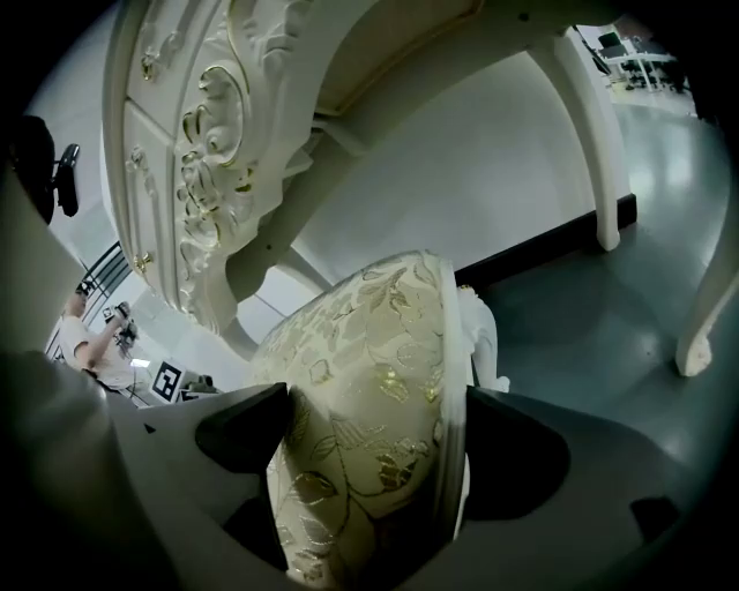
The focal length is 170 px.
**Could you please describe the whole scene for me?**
A gripper's dark fingers are on either side of a seat covered in cream fabric with a gold leafy pattern. Behind it stands an ornate white piece of furniture with carved, gold-trimmed decoration, drawers and curved legs, on a shiny grey-green floor. A person in a light top is visible in the background on the left, near a black-and-white square marker.

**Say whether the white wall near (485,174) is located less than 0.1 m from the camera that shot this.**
No

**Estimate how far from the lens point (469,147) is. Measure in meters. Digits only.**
0.273

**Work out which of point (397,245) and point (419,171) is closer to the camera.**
point (419,171)

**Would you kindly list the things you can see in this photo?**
I can see a patterned seat, an ornate white desk with drawers, gripper fingers, a person, a black-and-white marker, a white wall and a shiny floor.

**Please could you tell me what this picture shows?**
It shows a wide-angle view of a gripper at a cream and gold upholstered seat beside an ornate white desk in an indoor space.

